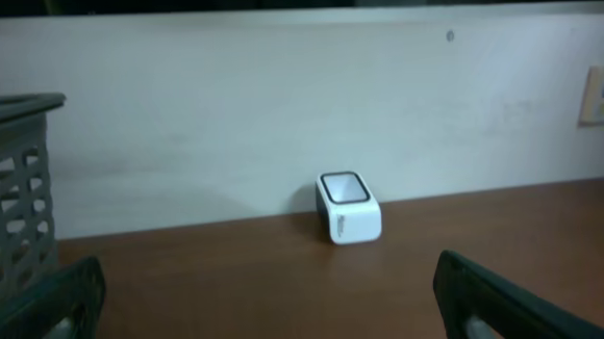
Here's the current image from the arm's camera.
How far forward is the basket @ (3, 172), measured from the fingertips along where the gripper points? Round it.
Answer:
15 cm forward.
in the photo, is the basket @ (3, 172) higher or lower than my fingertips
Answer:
Higher.
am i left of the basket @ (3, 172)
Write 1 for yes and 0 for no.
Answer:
0
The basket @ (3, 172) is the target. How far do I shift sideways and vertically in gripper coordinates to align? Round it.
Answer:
20 cm left, 5 cm down.
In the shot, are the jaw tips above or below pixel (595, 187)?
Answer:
Below.
